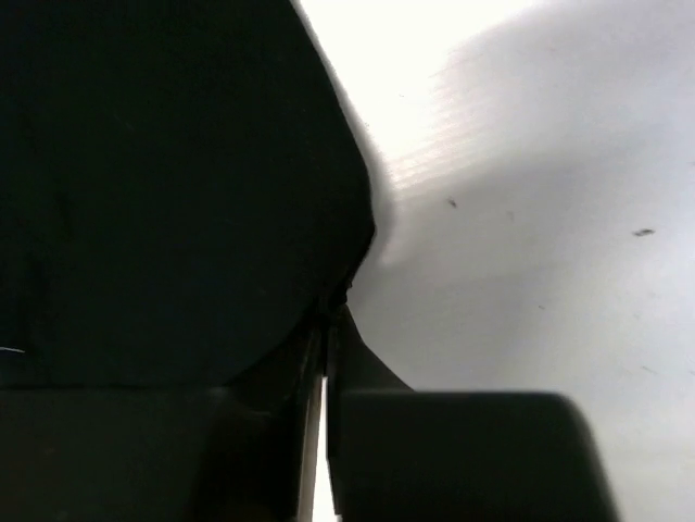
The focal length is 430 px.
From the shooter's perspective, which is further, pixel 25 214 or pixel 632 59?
pixel 25 214

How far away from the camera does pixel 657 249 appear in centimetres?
11.6

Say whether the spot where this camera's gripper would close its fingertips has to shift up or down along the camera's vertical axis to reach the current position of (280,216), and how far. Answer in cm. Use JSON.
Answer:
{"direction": "up", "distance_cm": 3.3}

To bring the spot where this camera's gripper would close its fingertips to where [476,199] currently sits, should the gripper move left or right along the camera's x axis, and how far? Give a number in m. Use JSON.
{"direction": "right", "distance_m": 0.043}

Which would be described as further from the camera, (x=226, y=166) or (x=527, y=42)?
(x=226, y=166)

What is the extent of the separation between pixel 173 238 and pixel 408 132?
8.6 cm

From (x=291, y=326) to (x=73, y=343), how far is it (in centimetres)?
9.7

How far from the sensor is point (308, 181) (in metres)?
0.128

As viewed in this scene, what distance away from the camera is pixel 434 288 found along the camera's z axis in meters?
0.137

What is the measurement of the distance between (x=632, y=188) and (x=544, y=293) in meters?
0.037

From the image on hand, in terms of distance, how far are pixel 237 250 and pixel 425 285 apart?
6.3cm

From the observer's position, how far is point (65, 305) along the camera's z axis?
167 millimetres

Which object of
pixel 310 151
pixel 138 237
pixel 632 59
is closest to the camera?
pixel 632 59

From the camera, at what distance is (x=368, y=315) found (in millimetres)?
148

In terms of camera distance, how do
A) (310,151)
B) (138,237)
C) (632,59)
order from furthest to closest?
1. (138,237)
2. (310,151)
3. (632,59)

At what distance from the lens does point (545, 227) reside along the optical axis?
4.74 inches

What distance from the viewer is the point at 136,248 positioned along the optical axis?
0.150 m

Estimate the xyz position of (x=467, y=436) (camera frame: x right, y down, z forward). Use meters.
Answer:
(0.009, 0.013, 0.032)

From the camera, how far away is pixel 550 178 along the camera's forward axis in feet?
0.374

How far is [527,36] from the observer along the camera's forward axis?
10.1cm

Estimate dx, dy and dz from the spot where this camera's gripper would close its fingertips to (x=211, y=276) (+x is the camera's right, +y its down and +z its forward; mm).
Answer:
(-42, -13, 0)

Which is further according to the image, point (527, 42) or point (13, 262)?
point (13, 262)

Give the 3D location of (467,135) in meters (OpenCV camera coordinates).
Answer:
(0.032, -0.035, 0.114)

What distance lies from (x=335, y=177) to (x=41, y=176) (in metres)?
0.102

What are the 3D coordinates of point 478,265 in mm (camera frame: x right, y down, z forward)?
(40, -1, 130)

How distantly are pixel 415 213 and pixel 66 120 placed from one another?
4.49 inches

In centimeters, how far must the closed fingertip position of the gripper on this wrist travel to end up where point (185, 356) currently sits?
6.4
